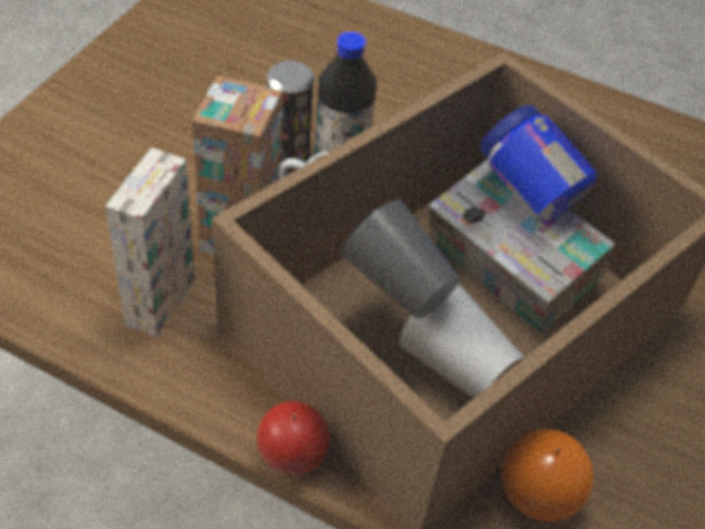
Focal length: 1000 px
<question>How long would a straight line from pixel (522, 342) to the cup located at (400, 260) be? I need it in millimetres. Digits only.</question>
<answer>204</answer>
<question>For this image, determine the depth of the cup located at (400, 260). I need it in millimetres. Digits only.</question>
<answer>927</answer>
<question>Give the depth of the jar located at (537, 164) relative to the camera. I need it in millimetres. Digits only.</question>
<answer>1008</answer>
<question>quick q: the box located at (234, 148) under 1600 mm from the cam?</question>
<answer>Yes.</answer>
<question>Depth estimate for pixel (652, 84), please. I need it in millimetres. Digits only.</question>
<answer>2674</answer>
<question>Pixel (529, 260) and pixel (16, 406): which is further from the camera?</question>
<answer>pixel (16, 406)</answer>
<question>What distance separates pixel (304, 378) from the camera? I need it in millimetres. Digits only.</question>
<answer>932</answer>
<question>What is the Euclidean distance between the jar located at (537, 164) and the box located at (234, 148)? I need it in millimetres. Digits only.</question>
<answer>304</answer>
